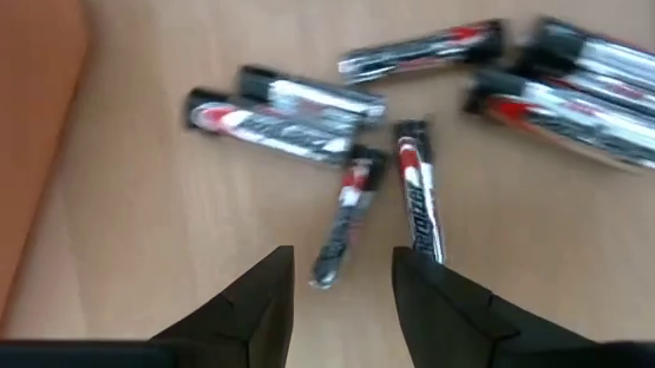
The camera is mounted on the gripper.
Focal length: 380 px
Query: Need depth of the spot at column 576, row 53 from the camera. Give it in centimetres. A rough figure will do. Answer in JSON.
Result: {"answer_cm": 10}
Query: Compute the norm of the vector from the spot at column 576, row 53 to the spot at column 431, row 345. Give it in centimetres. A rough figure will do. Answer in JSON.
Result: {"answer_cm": 8}
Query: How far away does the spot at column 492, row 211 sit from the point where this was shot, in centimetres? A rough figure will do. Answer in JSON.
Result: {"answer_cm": 12}
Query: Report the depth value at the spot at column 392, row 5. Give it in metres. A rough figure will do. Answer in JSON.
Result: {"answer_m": 0.12}
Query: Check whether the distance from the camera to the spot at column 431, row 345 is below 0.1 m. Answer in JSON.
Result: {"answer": true}
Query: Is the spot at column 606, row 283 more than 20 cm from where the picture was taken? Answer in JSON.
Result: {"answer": false}
